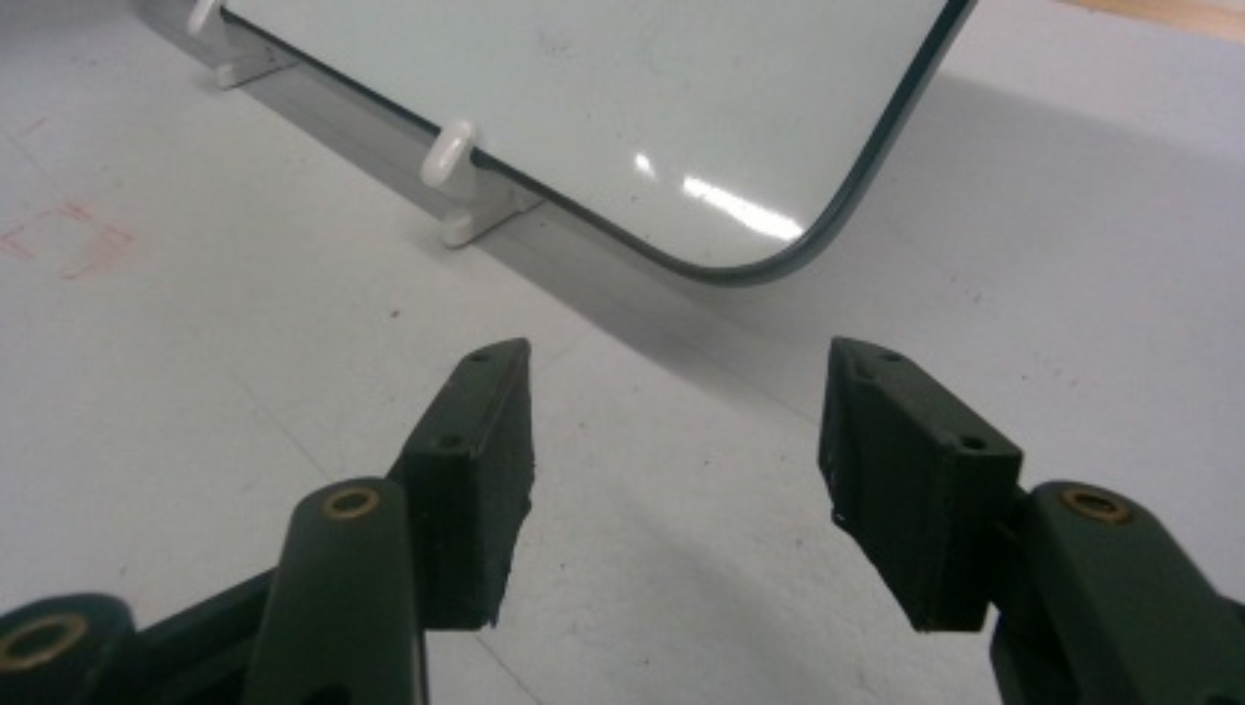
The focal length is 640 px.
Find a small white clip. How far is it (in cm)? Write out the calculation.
Location: (491, 198)
Edges: (443, 131), (494, 224)
Apparent size = √((494 - 443)² + (224 - 131)²) = 106 px
Physical size ≈ 3.4 cm
Depth = focal length × physical size / apparent size = 640 × 3.4 / 106 = 20.5 cm
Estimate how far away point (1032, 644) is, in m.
0.06
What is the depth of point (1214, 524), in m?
0.15
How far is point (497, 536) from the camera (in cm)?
7.8
